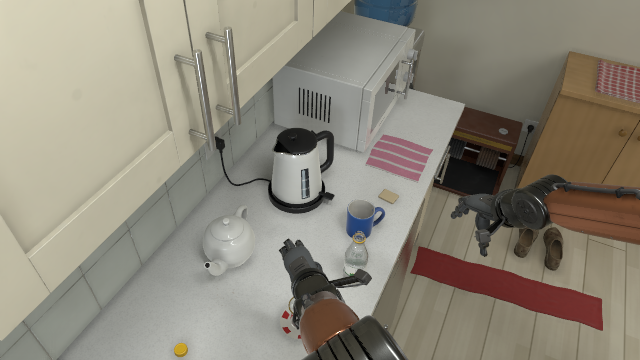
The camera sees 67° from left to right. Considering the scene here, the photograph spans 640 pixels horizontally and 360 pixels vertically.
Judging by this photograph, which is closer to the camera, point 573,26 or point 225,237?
point 225,237

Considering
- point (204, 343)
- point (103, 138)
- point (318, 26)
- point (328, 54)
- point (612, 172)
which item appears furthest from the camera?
point (612, 172)

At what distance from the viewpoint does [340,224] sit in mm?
1466

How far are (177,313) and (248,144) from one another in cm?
65.7

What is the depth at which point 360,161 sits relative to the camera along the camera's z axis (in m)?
1.67

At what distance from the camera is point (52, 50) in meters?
0.50

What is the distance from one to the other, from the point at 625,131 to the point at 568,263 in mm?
724

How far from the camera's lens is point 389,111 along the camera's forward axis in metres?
1.85

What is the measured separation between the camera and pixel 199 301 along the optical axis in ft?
4.14

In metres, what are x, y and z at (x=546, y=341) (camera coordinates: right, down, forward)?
(1.023, 0.729, 2.205)

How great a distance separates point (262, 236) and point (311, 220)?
15.7 cm

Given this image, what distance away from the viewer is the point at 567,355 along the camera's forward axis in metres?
2.16

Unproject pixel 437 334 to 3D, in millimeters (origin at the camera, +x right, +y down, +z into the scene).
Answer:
(532, 700, 2212)

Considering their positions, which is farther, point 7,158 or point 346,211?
point 346,211

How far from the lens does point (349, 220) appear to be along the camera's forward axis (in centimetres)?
138.7

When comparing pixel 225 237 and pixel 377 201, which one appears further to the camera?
pixel 377 201

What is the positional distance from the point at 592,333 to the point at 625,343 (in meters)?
0.14

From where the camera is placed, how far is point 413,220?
4.917ft

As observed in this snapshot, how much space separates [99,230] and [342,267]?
32.18 inches

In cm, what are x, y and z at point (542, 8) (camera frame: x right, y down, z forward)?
(111.2, -85.7, 244.0)

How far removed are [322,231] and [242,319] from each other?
14.03 inches

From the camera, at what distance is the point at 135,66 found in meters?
0.61

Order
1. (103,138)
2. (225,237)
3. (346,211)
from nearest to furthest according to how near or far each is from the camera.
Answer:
(103,138) < (225,237) < (346,211)
